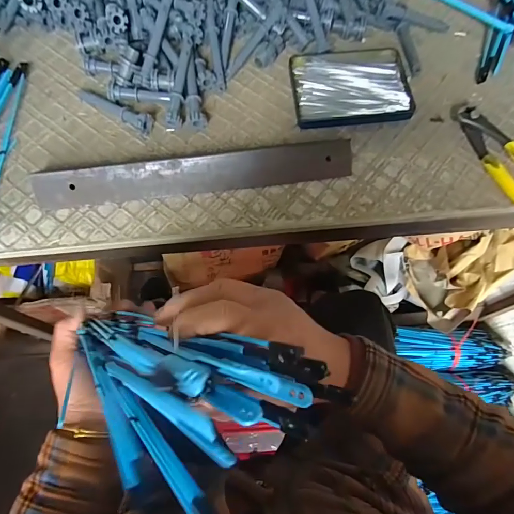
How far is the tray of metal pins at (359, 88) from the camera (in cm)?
40.7
